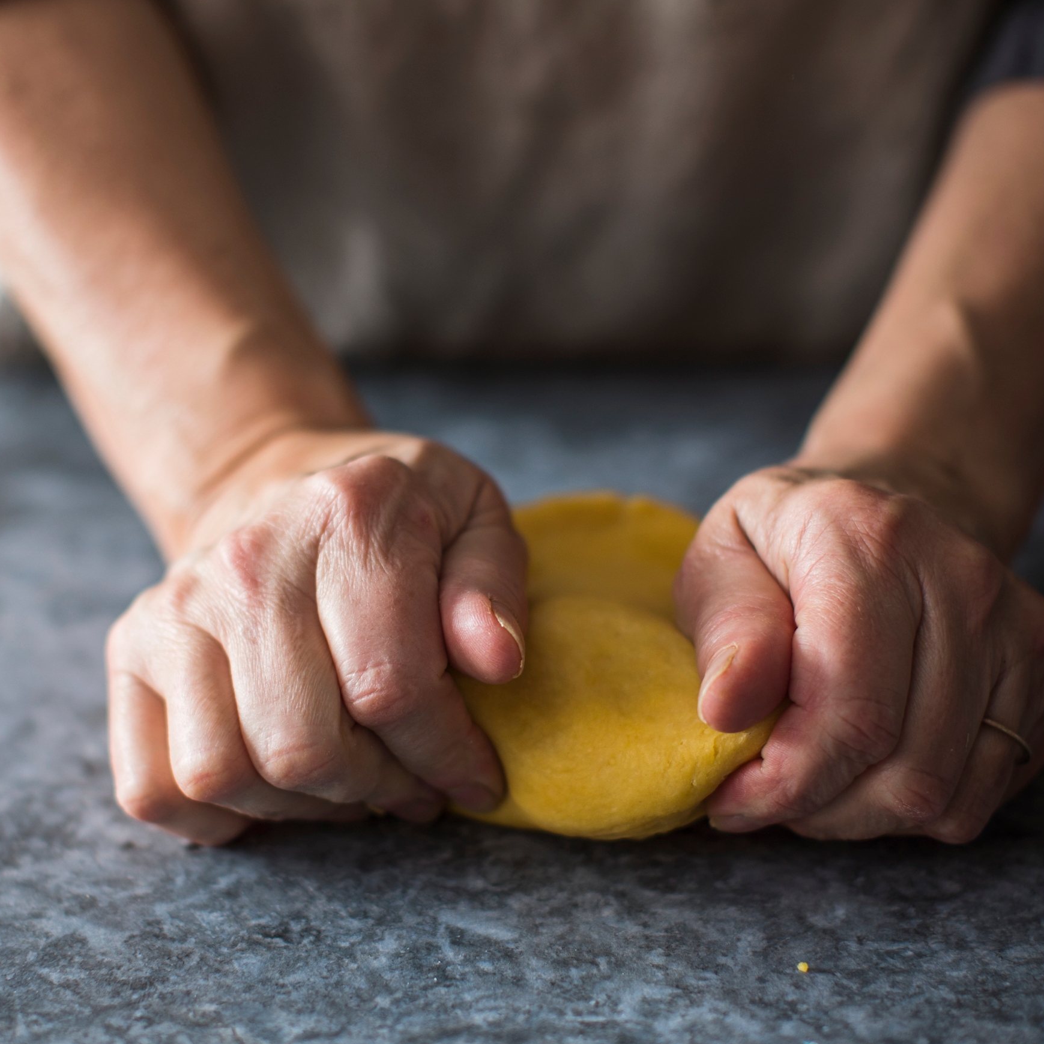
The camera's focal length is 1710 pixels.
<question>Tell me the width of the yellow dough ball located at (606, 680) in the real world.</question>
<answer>~0.082 m.</answer>
